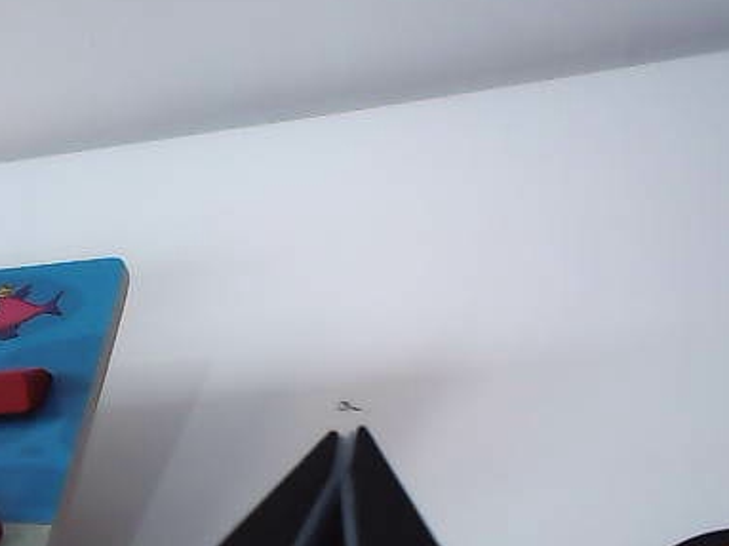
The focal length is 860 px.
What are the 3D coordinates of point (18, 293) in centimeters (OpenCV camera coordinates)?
(-11.5, 0.7, 29.4)

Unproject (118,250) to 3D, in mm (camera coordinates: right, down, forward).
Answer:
(-125, -11, 447)

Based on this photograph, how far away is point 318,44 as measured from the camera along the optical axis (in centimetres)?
56.7

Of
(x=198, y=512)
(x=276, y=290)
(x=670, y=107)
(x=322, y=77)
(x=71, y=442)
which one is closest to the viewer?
(x=71, y=442)

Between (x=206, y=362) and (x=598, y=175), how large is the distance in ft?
0.704

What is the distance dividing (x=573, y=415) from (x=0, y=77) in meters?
0.474

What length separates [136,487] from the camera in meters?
0.291

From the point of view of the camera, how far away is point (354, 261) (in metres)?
0.396

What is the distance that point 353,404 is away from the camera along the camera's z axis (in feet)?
1.015

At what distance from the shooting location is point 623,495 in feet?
0.832

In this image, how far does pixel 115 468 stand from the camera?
0.987ft

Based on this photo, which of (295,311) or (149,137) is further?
(149,137)

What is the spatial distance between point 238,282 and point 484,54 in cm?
26.0

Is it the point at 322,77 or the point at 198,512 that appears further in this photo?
the point at 322,77

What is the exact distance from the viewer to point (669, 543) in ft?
0.777

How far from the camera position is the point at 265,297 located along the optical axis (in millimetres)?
382

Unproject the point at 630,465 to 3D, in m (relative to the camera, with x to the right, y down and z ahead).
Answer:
(0.082, 0.059, 0.263)

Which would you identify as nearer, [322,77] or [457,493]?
[457,493]

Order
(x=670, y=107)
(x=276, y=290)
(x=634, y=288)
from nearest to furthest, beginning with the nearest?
1. (x=634, y=288)
2. (x=276, y=290)
3. (x=670, y=107)

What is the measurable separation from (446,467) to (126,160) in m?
0.351

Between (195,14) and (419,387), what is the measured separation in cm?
34.9

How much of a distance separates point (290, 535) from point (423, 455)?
0.199m

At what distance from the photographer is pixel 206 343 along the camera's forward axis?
0.359 m
